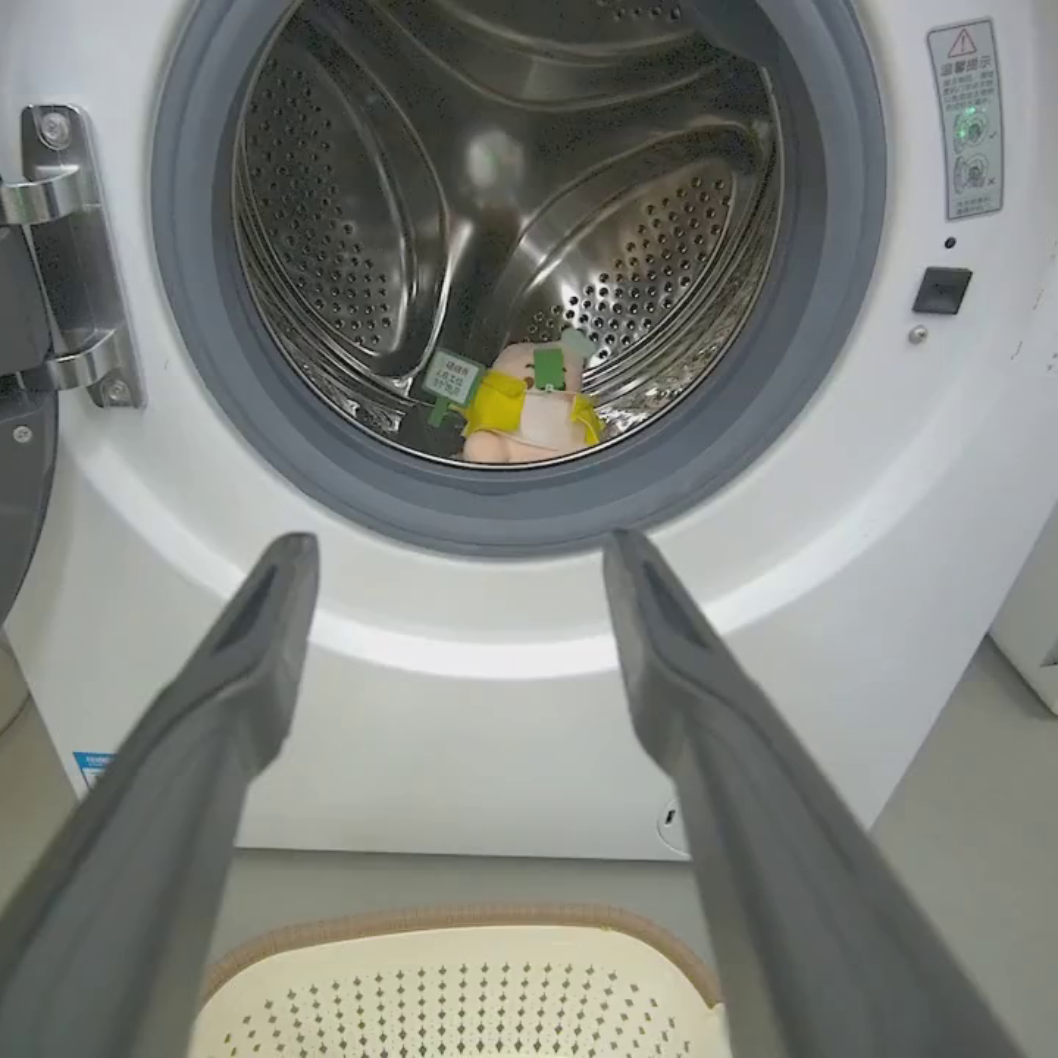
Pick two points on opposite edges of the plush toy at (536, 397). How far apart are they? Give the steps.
Actual size ≈ 9.2 cm
Opposite edges: (460, 407), (579, 392)
Apparent size = √((579 − 460)² + (407 − 392)²) = 120 px
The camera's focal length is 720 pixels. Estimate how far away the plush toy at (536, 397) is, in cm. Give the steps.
Distance from the camera = focal length × actual size ÷ apparent size = 720 × 9.2 ÷ 120 = 55.2 cm
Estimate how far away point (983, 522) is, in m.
0.389
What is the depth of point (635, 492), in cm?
40.6
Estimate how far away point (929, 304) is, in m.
0.345
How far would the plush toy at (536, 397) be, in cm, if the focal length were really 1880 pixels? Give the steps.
Distance from the camera = focal length × actual size ÷ apparent size = 1880 × 9.2 ÷ 120 = 144.1 cm
